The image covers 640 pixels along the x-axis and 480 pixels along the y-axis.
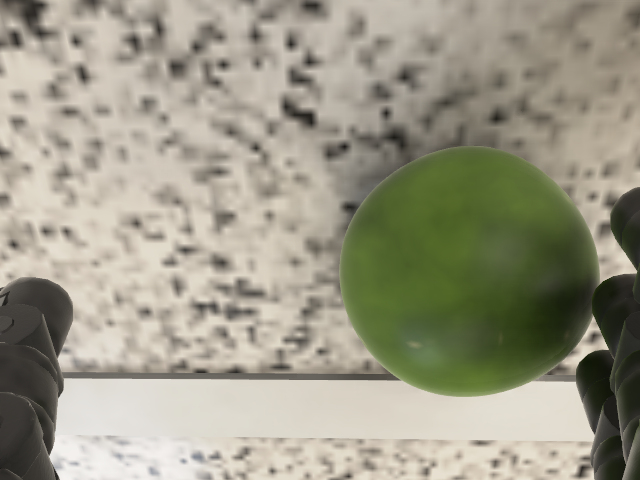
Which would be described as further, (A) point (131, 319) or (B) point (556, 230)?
(A) point (131, 319)

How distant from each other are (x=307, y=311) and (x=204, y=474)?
0.105m

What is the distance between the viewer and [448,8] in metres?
0.157

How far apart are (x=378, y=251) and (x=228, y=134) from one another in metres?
0.072

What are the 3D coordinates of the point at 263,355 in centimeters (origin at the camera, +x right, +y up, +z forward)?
(-2.3, -4.8, 21.6)

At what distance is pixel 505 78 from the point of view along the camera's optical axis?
16.5 cm

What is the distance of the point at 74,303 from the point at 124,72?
0.313 ft

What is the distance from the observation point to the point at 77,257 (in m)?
0.200

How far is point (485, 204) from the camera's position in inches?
5.07

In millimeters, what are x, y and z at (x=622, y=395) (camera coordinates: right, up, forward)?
(57, -29, 99)

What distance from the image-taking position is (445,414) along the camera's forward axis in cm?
22.0

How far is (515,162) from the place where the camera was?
0.140 m

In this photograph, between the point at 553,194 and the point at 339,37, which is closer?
the point at 553,194

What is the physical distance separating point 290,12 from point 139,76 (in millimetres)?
53

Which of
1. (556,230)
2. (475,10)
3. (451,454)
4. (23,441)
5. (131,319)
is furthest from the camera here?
(451,454)

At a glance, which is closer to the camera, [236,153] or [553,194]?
[553,194]

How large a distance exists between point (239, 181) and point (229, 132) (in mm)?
17

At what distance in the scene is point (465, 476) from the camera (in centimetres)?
24.0

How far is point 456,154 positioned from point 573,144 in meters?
0.056

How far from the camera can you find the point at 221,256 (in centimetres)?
19.7

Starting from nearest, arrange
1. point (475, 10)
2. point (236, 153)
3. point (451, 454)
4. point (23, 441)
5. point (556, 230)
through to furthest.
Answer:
point (23, 441)
point (556, 230)
point (475, 10)
point (236, 153)
point (451, 454)

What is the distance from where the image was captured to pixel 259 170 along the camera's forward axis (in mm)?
182

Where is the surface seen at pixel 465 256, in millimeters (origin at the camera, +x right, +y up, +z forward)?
(35, -4, 126)
